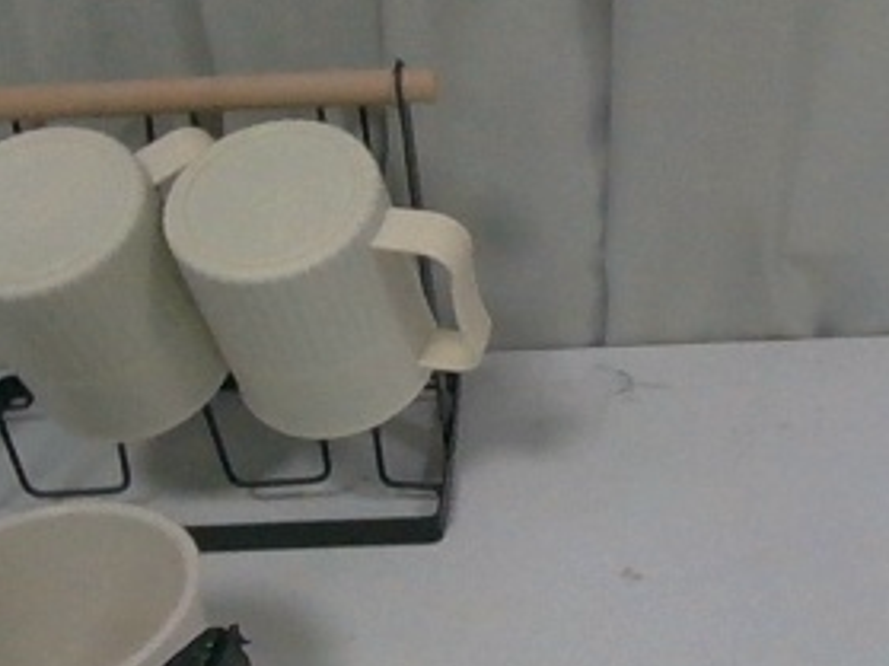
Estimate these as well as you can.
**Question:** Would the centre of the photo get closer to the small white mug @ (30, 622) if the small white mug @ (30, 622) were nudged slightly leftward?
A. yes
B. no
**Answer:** B. no

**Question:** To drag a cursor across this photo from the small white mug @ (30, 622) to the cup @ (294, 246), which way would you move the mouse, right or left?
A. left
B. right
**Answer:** B. right

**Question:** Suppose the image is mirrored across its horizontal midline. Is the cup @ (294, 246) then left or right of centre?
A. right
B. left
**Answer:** B. left

